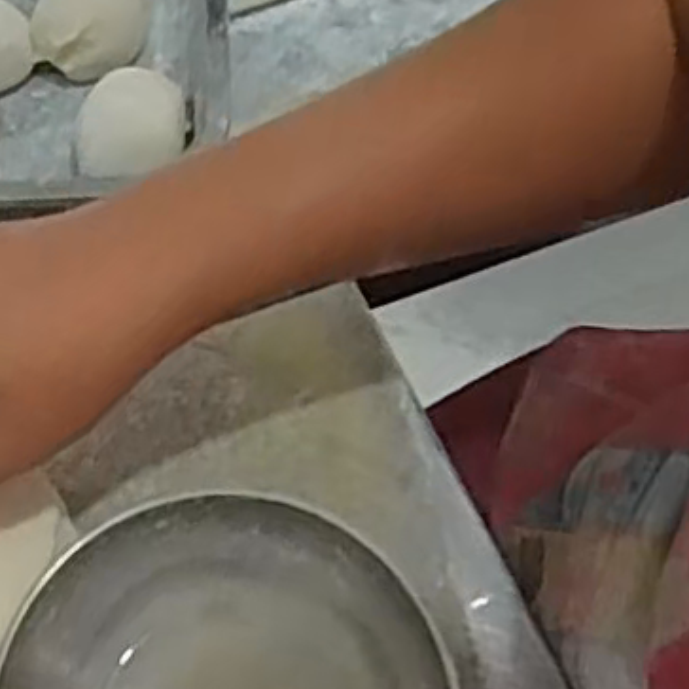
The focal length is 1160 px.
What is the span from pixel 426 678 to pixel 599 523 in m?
0.104

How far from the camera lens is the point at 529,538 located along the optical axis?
483 mm

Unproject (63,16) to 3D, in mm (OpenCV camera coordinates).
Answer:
(-132, -155, 530)

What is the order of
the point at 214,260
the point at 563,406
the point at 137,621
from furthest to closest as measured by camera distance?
the point at 563,406
the point at 137,621
the point at 214,260

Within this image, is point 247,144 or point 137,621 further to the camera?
point 137,621

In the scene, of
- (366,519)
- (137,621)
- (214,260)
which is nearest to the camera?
(214,260)

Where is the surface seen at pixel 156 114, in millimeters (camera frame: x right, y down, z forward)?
(-83, -101, 501)

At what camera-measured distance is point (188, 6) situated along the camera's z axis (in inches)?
21.73

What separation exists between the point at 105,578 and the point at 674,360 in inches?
10.25

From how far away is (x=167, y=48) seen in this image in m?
0.572

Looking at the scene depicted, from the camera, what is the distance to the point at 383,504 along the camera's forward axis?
0.470 m

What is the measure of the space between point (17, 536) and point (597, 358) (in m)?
0.280

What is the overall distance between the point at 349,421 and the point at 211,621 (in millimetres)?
111

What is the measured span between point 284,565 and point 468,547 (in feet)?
0.282

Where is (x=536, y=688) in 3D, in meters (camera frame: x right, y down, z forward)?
(0.069, 0.124, 0.438)

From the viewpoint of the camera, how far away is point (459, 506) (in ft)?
1.540

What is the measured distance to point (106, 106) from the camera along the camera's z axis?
1.638 feet

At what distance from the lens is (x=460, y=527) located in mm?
466

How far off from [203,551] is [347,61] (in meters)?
0.276

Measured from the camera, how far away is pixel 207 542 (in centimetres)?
41.0

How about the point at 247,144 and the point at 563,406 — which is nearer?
the point at 247,144

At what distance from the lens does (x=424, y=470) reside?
475mm

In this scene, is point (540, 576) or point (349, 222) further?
point (540, 576)
